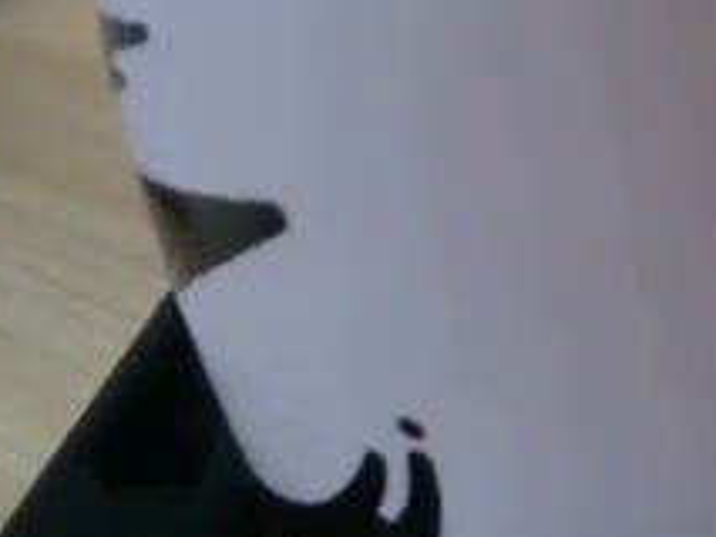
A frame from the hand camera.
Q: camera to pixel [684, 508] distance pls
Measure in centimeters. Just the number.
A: 6.2
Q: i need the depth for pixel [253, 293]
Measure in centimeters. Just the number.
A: 6.7
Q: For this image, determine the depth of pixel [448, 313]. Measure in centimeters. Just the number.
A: 6.0
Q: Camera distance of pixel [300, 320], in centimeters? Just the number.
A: 6.6
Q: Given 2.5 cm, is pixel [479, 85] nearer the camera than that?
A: no
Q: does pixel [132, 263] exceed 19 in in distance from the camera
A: no
